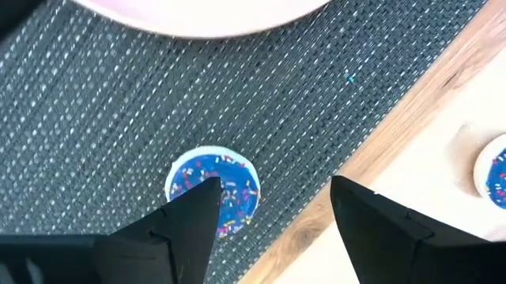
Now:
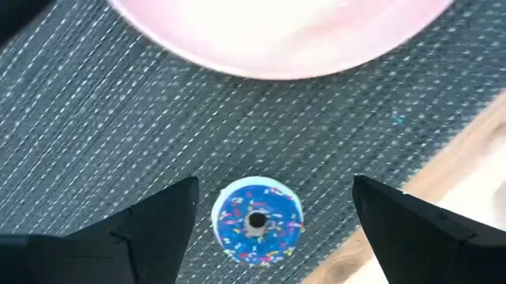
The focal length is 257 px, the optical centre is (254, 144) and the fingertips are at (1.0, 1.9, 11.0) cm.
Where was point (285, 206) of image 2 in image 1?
[239, 174]
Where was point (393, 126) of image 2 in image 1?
[346, 86]
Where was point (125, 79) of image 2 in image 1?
[54, 50]
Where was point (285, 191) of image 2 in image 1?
[238, 158]
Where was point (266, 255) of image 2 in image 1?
[223, 225]
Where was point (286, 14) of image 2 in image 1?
out of view
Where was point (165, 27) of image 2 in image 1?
out of view
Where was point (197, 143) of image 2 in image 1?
[143, 117]
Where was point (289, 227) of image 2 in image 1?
[244, 195]
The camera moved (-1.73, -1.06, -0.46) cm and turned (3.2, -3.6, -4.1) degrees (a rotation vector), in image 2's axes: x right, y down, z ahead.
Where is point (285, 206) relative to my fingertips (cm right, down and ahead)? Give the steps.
Same point in image 1: (239, 174)
Lens distortion: small
Corrected for the turn = (239, 174) rotated by (-3.2, 3.6, 4.1) degrees = (252, 188)
Shift in x = 252 − 285 = -33 px
Pixels from centre = 252 − 254 = -2 px
Depth = (focal length × move right − pixels from centre × move ahead) / shift = (257 × (-1.73) − (-2) × (-0.46)) / (-33) = (-444.61 − 0.92) / (-33) = -445.53 / (-33) = 13.5 cm
Right of the camera = (x − centre x) × depth / focal length = (285 − 254) × 13.5 / 257 = 1.6 cm
Down from the camera = (y − centre y) × depth / focal length = (206 − 144) × 13.5 / 257 = 3.3 cm
Offset = (right, down, depth) − fingertips = (1.6, 3.3, 13.5) − (1.0, 1.9, 11.0) = (0.6, 1.4, 2.5) cm
Between the fingers? no
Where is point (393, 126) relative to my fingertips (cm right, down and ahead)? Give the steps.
Same point in image 1: (346, 86)
Lens distortion: small
Corrected for the turn = (346, 86) rotated by (-3.2, 3.6, 4.1) degrees = (367, 107)
Shift in x = 367 − 393 = -26 px
Pixels from centre = 367 − 254 = 113 px
Depth = (focal length × move right − pixels from centre × move ahead) / shift = (257 × (-1.73) − 113 × (-0.46)) / (-26) = (-444.61 − (-51.98)) / (-26) = -392.63 / (-26) = 15.1 cm
Right of the camera = (x − centre x) × depth / focal length = (393 − 254) × 15.1 / 257 = 8.2 cm
Down from the camera = (y − centre y) × depth / focal length = (126 − 144) × 15.1 / 257 = -1.1 cm
Offset = (right, down, depth) − fingertips = (8.2, -1.1, 15.1) − (1.0, 1.9, 11.0) = (7.2, -3.0, 4.1) cm
Between the fingers? no
